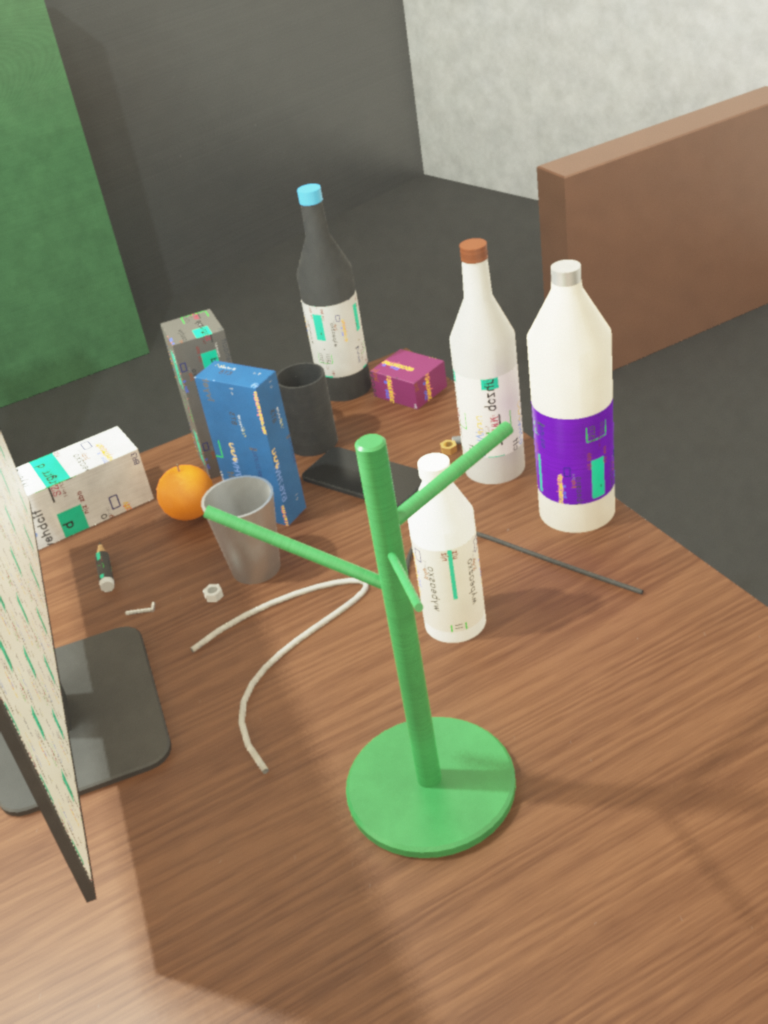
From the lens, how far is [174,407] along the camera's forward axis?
3419mm

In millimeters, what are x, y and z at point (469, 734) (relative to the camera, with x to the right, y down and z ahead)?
(80, 209, 1044)

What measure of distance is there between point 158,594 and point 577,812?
0.567 m

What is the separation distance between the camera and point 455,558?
3.612 ft

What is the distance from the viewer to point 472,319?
126.7 centimetres

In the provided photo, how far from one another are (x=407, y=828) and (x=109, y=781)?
30.2cm

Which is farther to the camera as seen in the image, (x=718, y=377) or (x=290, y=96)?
(x=290, y=96)

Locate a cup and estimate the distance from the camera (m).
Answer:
(238, 546), 1.249 m

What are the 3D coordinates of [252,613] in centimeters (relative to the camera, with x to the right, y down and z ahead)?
(-14.7, 11.3, 124.4)

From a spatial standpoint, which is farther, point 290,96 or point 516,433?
point 290,96

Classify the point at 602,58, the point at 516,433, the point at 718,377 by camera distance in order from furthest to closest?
1. the point at 602,58
2. the point at 718,377
3. the point at 516,433

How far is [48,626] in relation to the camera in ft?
3.696

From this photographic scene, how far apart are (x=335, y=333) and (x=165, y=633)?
0.509 meters

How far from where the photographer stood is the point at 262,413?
1.277 m

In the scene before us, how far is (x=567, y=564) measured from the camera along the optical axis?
1.233 metres

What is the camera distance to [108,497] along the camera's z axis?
4.675ft

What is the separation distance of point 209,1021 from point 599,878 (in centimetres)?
33.1

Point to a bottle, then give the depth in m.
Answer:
[447, 560], 1.100 m

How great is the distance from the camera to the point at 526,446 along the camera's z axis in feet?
4.721
